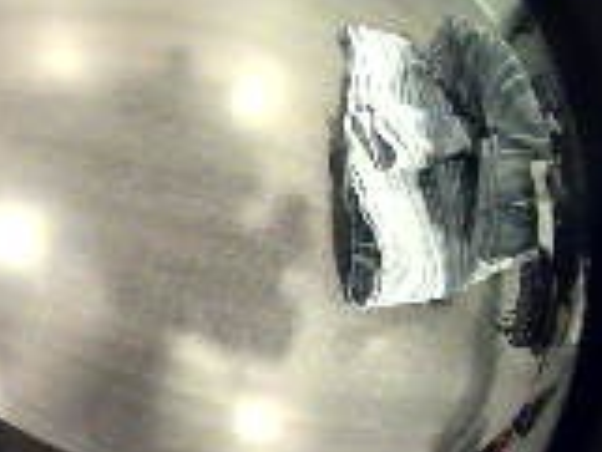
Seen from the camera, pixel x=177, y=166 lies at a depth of 207 mm.
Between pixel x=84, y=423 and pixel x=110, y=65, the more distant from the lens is pixel x=110, y=65.
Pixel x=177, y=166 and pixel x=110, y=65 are 113 mm apart.
